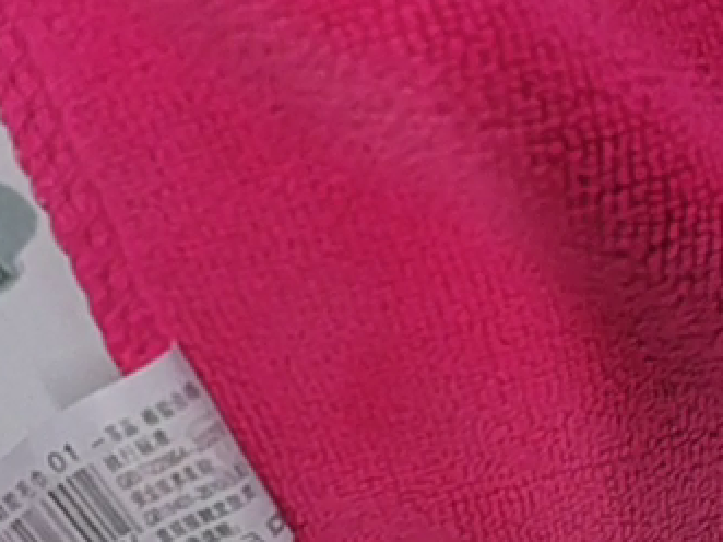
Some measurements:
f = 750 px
How far away does the spot at pixel (437, 313) sit from the point where this was shot?
Answer:
Estimated at 68mm.
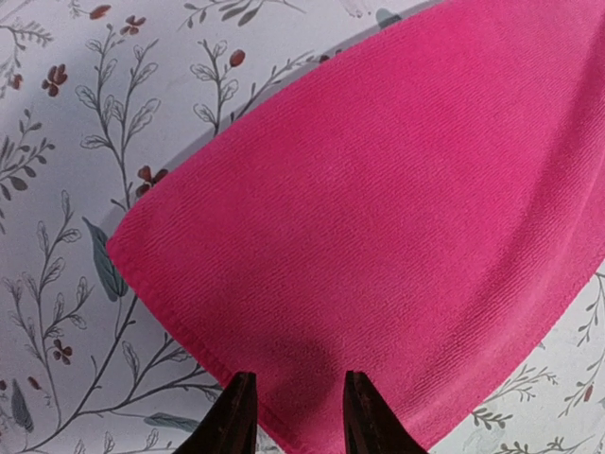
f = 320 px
How far away does the spot at pixel (346, 357) sit from the point where this was shot?
Answer:
Estimated at 103mm.
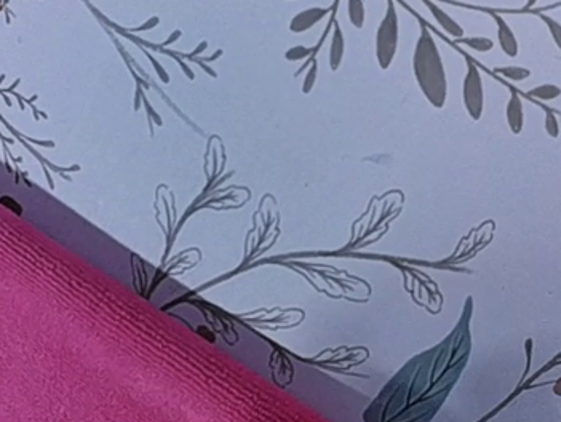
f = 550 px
How far away does the spot at pixel (3, 103) sit from the point where this was shot?
Answer:
Estimated at 129mm.
